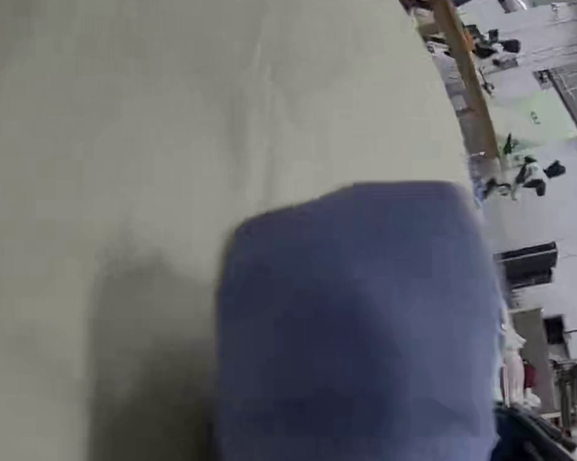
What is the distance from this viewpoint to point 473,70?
62.36 inches

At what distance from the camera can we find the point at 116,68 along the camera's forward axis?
92 mm

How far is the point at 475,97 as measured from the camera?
5.769ft

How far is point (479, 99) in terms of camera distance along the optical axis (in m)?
1.764

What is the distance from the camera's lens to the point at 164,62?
0.356 ft

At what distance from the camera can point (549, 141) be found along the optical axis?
4.053m

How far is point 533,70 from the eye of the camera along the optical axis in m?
5.361

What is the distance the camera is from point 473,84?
5.510 feet

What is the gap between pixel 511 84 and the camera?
540.5cm
